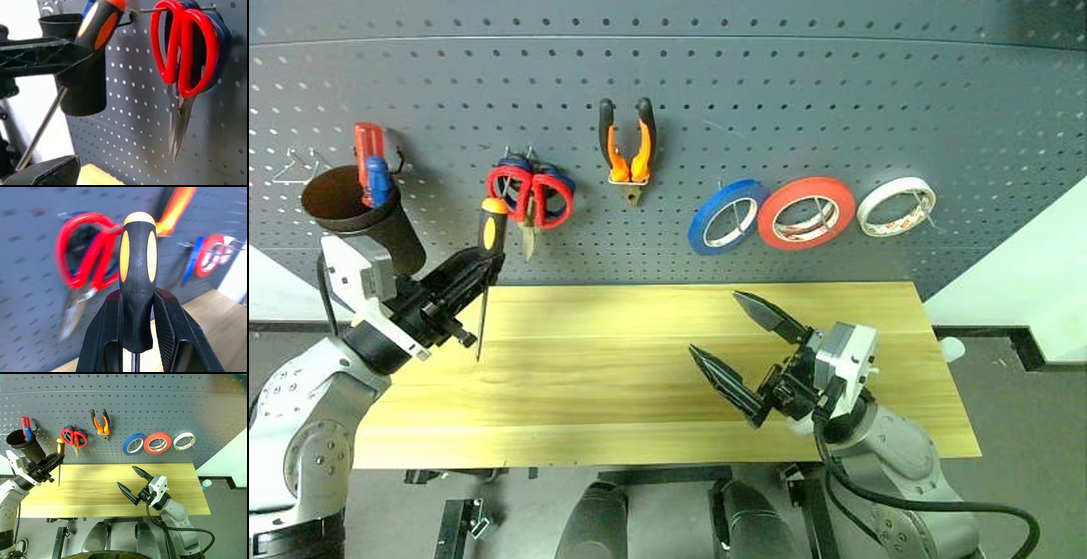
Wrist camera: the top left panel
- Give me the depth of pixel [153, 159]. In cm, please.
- 55.6 cm
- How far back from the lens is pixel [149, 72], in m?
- 0.485 m
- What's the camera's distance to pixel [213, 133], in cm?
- 41.1 cm
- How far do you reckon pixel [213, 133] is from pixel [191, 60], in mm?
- 118 mm
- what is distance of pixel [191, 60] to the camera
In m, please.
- 0.332 m
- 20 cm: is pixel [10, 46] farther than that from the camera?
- Yes
